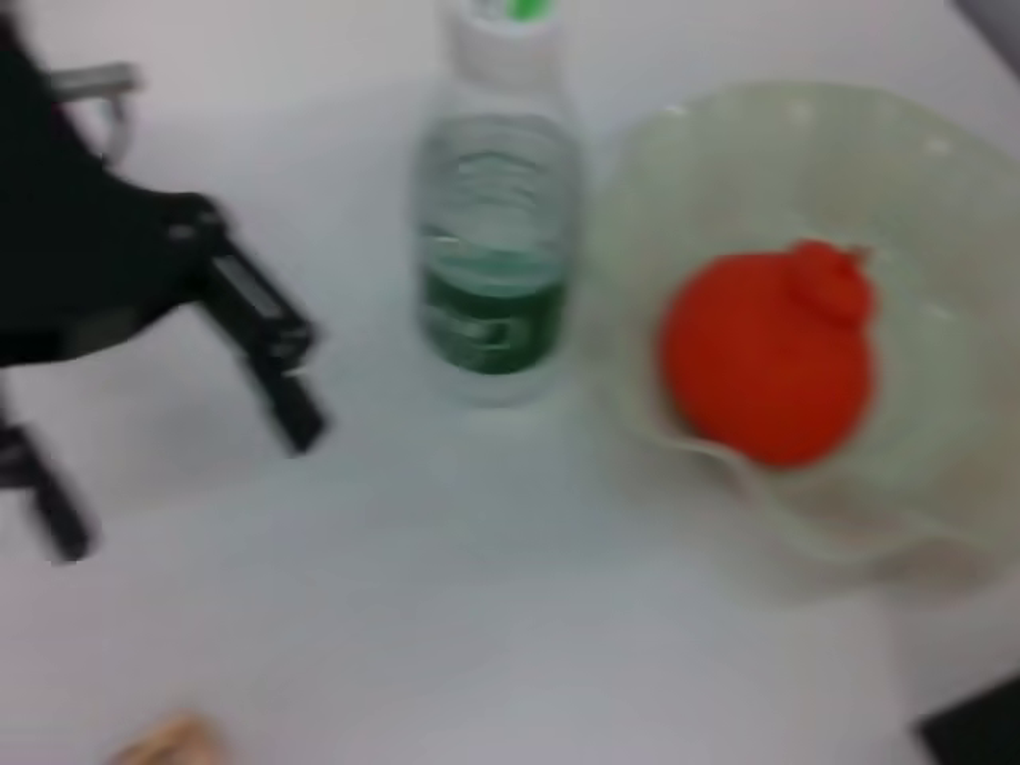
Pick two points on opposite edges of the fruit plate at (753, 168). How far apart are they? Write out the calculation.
True size ~ 20.1 cm
Opposite edges: (803, 83), (803, 549)
Size in the image = 549 - 83 = 466 px
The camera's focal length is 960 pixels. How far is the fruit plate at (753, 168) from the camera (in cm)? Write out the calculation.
Distance = focal length * true size / size in the image = 960 * 20.1 / 466 = 41.4 cm
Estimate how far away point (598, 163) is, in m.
0.46
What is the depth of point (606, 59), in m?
0.50
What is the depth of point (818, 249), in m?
0.35
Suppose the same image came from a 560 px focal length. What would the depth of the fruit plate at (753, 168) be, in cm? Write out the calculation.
Distance = focal length * true size / size in the image = 560 * 20.1 / 466 = 24.2 cm
